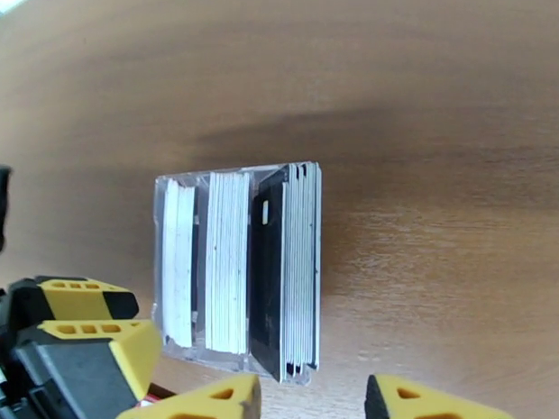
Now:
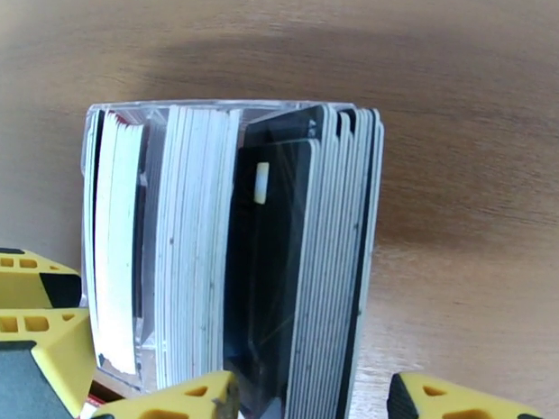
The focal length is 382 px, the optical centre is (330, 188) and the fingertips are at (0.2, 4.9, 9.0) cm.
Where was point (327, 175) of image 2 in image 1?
[293, 200]
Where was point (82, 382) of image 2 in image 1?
[146, 370]
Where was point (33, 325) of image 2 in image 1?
[108, 329]
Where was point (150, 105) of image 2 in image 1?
[197, 175]
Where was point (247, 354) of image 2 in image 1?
[261, 314]
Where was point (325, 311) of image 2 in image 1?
[300, 272]
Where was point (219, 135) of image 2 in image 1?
[239, 187]
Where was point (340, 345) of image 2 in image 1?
[309, 293]
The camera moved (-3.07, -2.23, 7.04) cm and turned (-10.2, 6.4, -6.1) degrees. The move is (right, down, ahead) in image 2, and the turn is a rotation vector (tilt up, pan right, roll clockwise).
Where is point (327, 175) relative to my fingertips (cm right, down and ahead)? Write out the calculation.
Match in image 1: (293, 200)
Lens distortion: small
Without the rotation = (293, 200) rotated by (10.2, -6.4, 6.1) degrees = (251, 125)
Shift in x = 251 − 327 = -76 px
Pixels from centre = 251 − 330 = -79 px
Depth = (focal length × move right − pixels from centre × move ahead) / shift = (382 × (-3.07) − (-79) × 7.04) / (-76) = (-1172.74 − (-556.16)) / (-76) = -616.58 / (-76) = 8.1 cm
Right of the camera = (x − centre x) × depth / focal length = (327 − 330) × 8.1 / 382 = -0.1 cm
Down from the camera = (y − centre y) × depth / focal length = (175 − 188) × 8.1 / 382 = -0.3 cm
Offset = (right, down, depth) − fingertips = (-0.1, -0.3, 8.1) − (0.2, 4.9, 9.0) = (-0.3, -5.2, -0.9) cm
Would closing now pinch that exact spot? no
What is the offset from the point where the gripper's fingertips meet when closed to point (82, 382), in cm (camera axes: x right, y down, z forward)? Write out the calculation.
Match in image 1: (146, 370)
Lens distortion: too large to triangulate
Depth by eye ≈ 9.6 cm
Right of the camera ≈ -8.7 cm
Down from the camera ≈ 6.8 cm
Offset = (right, down, depth) − fingertips = (-8.7, 6.8, 9.6) − (0.2, 4.9, 9.0) = (-8.9, 1.9, 0.6) cm
Would closing now pinch that exact spot? no
